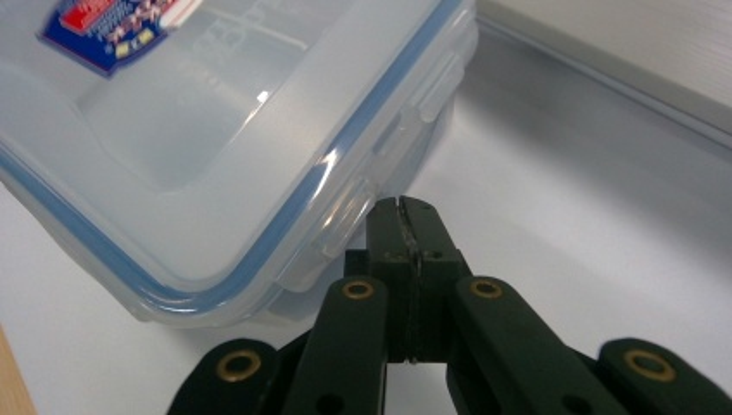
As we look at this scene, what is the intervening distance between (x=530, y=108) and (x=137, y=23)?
0.687 feet

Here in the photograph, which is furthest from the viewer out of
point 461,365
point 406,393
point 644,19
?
point 644,19

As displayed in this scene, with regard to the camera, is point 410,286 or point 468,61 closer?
point 410,286

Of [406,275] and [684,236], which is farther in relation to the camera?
[684,236]

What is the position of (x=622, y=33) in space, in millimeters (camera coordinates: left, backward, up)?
(-101, -145, 68)

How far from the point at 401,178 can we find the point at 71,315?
0.151 meters

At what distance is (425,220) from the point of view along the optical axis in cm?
9.9

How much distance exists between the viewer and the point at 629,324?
0.393ft

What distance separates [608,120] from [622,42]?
0.096 feet

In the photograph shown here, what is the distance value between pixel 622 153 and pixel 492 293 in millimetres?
108

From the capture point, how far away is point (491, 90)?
0.164 m

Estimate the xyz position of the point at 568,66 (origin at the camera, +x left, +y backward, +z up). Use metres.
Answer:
(-0.087, -0.159, 0.061)

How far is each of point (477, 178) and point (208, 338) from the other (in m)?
0.120

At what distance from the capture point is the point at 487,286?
2.99 inches

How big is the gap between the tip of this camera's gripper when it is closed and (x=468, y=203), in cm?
4.7

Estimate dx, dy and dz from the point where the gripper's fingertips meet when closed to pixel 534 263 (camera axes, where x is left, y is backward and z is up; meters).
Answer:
(-0.051, -0.020, -0.011)

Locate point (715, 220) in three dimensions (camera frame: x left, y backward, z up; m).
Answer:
(-0.120, -0.127, -0.004)

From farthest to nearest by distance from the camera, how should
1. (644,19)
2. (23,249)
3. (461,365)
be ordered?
(23,249), (644,19), (461,365)

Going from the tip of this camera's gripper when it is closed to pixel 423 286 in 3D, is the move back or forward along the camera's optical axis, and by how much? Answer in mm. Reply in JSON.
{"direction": "back", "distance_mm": 32}

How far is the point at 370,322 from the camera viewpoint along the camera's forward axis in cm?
6.4

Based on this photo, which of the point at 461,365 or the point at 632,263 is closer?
the point at 461,365

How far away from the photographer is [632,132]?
14.5cm

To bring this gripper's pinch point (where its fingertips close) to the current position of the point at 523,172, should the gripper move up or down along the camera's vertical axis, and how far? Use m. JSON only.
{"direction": "up", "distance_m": 0.023}

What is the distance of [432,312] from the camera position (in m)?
0.080

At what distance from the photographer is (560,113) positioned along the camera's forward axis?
0.503ft

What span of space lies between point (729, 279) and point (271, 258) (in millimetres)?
143

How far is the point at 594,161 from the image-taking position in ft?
0.468
